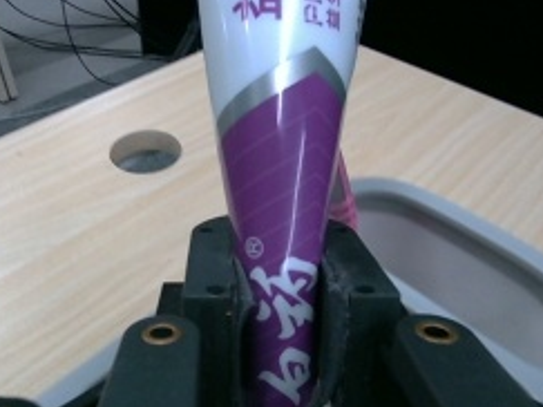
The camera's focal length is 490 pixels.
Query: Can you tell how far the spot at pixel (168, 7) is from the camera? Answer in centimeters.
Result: Around 147 cm.
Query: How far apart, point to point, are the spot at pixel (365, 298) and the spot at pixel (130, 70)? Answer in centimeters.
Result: Around 167 cm.
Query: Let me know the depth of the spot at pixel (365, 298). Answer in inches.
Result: Around 3 in.
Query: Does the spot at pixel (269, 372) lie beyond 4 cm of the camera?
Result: Yes.
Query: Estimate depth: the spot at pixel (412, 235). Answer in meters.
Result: Around 0.29 m.
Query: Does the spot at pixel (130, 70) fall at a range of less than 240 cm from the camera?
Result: Yes.
